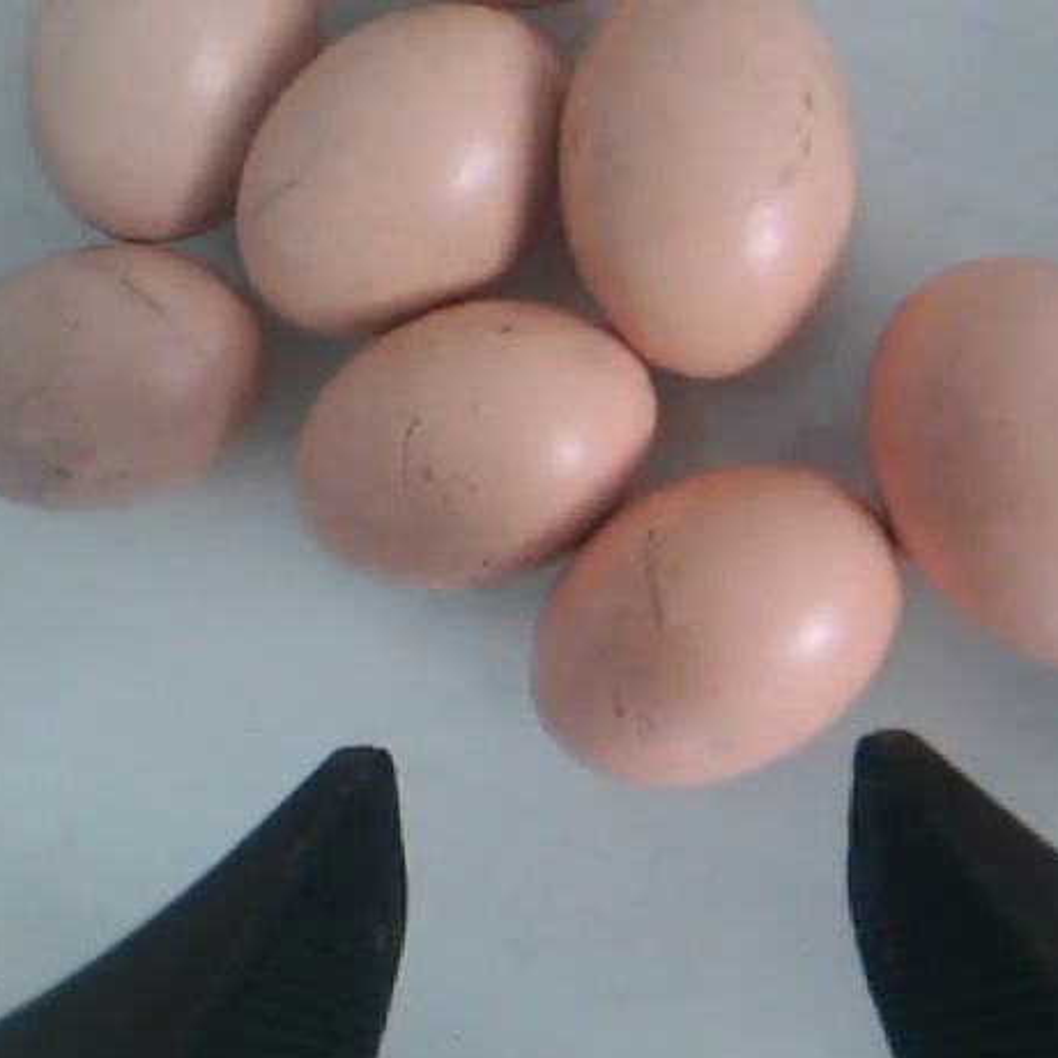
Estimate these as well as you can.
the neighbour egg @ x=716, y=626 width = 5 cm
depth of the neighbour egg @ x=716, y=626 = 15 cm
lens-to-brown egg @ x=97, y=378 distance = 17 cm
